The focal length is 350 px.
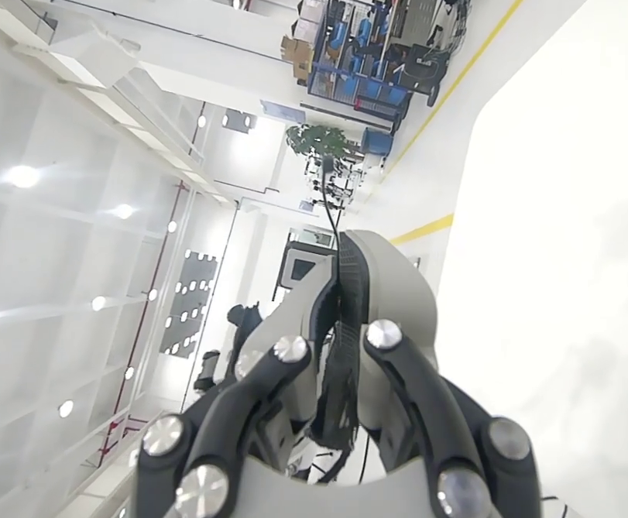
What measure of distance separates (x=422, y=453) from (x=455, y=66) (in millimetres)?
3930

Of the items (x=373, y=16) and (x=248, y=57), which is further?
(x=248, y=57)

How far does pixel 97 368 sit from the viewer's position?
21.070ft

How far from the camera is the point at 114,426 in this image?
7.416 metres

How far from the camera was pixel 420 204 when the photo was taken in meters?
3.350

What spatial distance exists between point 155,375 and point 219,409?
8.586m

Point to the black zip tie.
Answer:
(327, 165)

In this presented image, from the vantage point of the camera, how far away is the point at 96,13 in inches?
174.92

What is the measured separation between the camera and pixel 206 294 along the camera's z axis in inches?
300.16

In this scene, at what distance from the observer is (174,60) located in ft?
15.739

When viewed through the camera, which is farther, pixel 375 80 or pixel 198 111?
pixel 198 111

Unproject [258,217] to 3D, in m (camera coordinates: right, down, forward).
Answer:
(-1.170, -0.930, 7.677)

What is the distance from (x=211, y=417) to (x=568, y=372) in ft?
1.217

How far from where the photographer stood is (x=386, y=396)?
8.4 centimetres

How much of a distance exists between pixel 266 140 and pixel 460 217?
7375 millimetres

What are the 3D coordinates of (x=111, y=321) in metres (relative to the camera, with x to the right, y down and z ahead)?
(-3.594, 1.116, 6.527)

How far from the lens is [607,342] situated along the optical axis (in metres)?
0.283

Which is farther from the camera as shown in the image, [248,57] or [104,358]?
[104,358]
